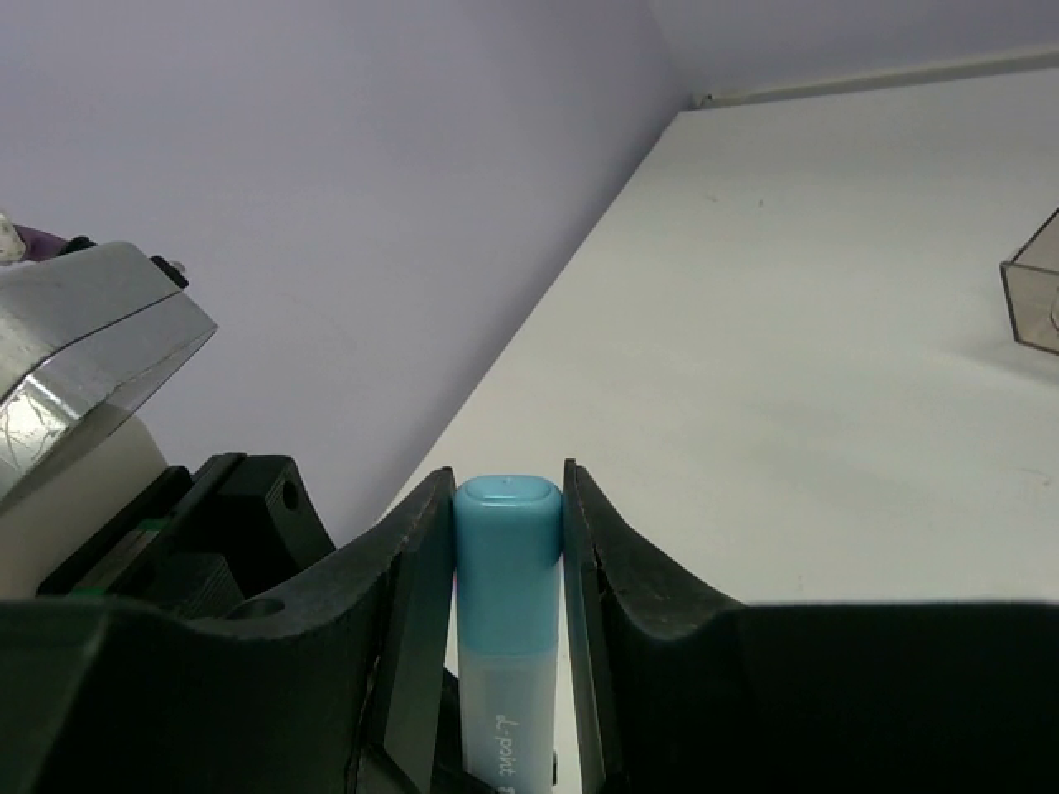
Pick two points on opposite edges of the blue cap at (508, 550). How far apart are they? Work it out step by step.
Actual size ≈ 4.1 cm
Opposite edges: (506, 476), (511, 653)
Size in pixels = √((511 − 506)² + (653 − 476)²) = 177 px
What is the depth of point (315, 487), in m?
0.601
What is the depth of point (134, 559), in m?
0.134
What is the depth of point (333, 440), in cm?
60.2
